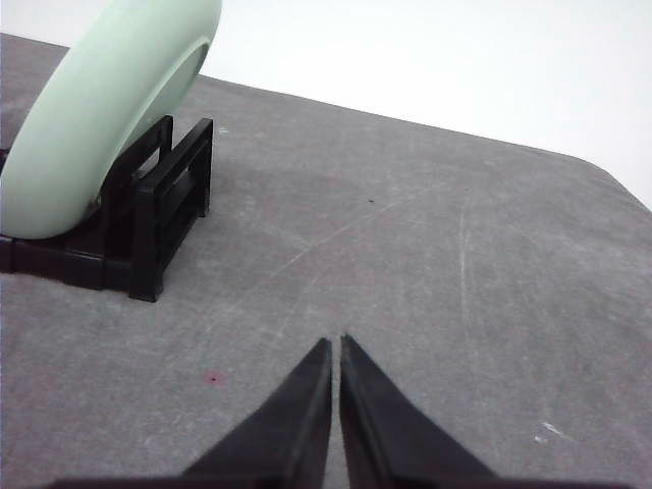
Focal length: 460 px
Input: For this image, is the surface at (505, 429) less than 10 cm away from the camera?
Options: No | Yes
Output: No
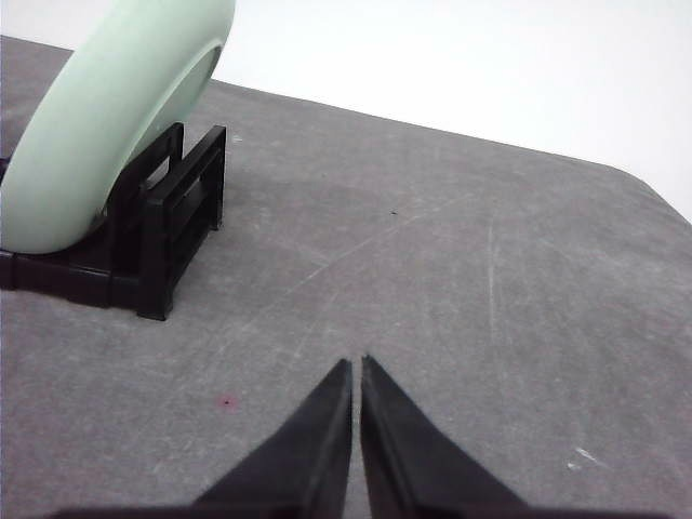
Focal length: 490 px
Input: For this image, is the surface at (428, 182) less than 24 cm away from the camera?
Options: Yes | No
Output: No
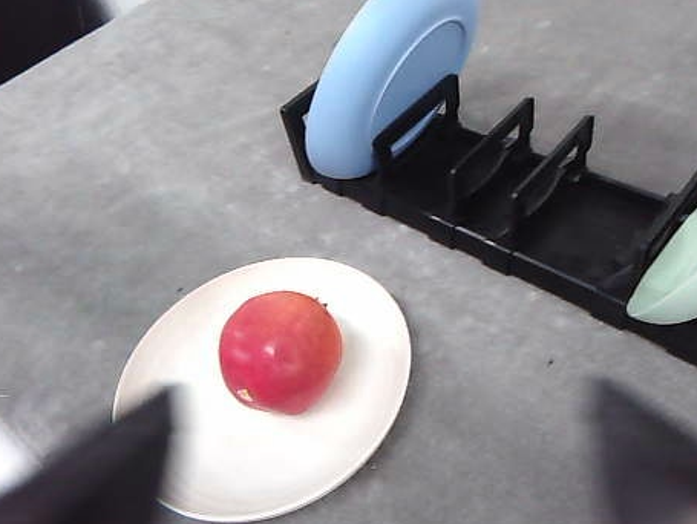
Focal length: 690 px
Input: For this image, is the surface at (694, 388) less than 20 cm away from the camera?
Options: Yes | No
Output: No
